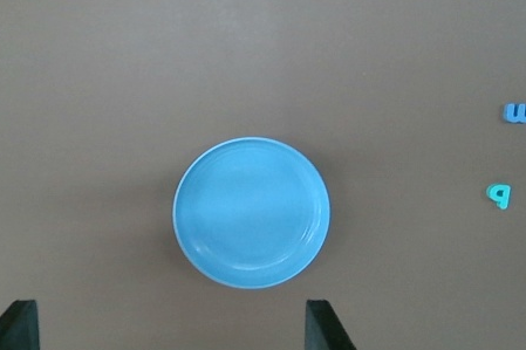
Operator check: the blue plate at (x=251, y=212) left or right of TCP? My answer: right.
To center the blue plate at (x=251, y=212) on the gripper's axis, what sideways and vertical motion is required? Go 7.4 cm to the right and 7.1 cm down.
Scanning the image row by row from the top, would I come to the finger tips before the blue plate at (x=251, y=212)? No.
